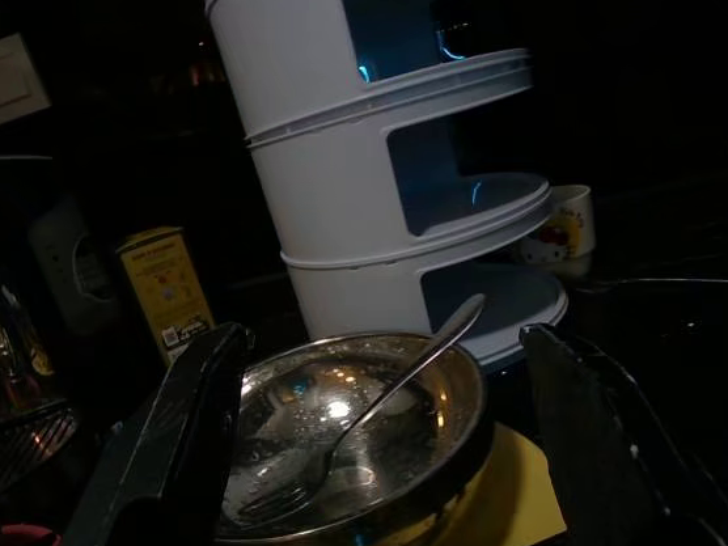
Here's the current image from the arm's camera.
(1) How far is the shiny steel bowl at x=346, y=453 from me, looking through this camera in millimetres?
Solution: 268
